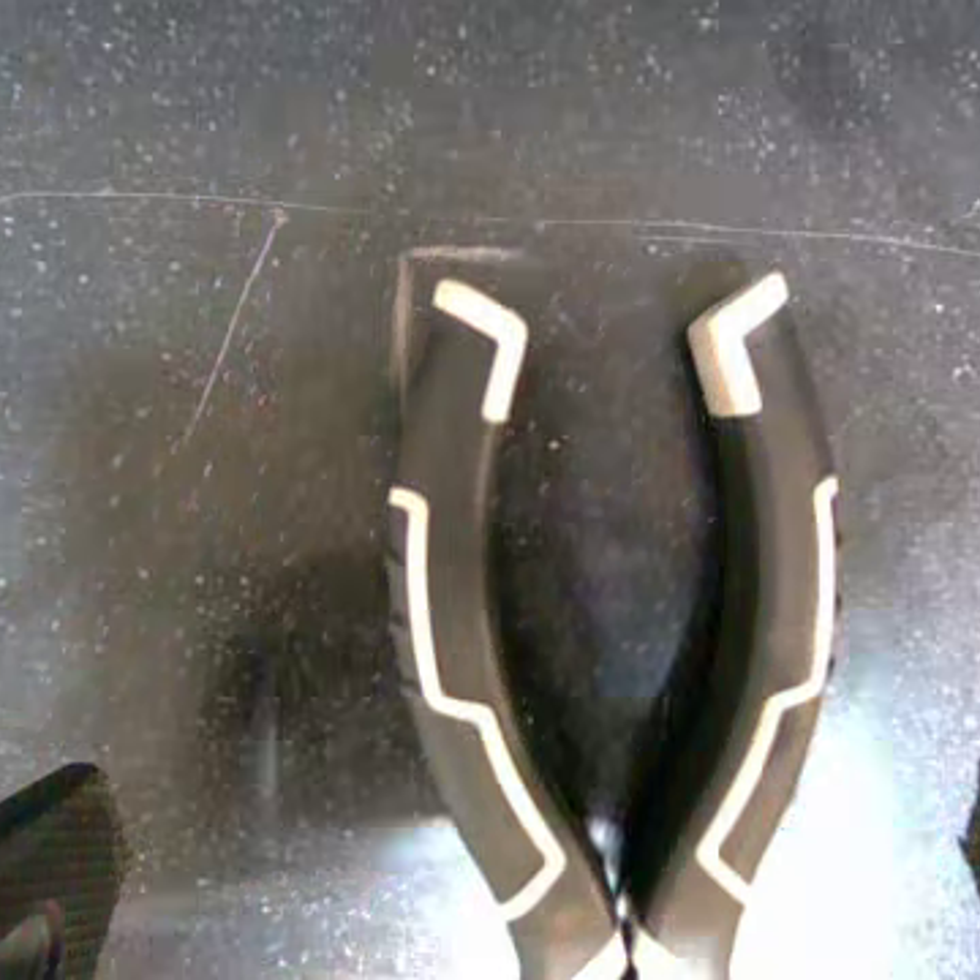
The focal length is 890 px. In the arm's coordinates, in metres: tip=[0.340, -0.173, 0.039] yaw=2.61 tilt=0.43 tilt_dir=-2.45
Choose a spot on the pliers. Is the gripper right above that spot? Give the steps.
Pliers: at (722, 793)
Where the gripper would land: (519, 775)
Error right in the image ≈ 0.026 m
Error up in the image ≈ -0.003 m
Image right, in the arm's axes = (cos(yaw), sin(yaw)) = (cos(2.61), sin(2.61)) = (-0.862, 0.507)
Image up, in the arm's axes = (-sin(yaw), cos(yaw)) = (-0.507, -0.862)
Move = error right * image right + error up * image up = 0.026 * (-0.862, 0.507) + (-0.003) * (-0.507, -0.862) = (-0.021, 0.016) m
Target = tip + move = (0.340, -0.173) + (-0.021, 0.016) = (0.319, -0.157) m
Length of the move = sqrt((-0.021)^2 + 0.016^2) = 0.026 m
Lined up (within 0.02 m)? 0.026 >= 0.02, so no
